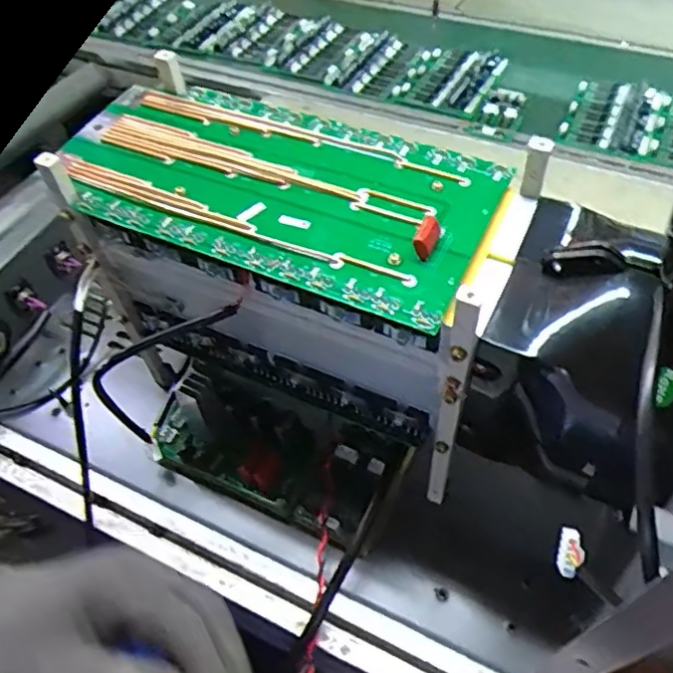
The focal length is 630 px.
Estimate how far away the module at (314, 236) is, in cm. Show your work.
Opposite edges: (68, 141), (460, 284)
True span: about 29.9 cm
Span in pixels = sqrt((460 - 68)^2 + (284 - 141)^2) = 417 px
Distance = focal length * true span / span in pixels = 630 * 29.9 / 417 = 45.2 cm
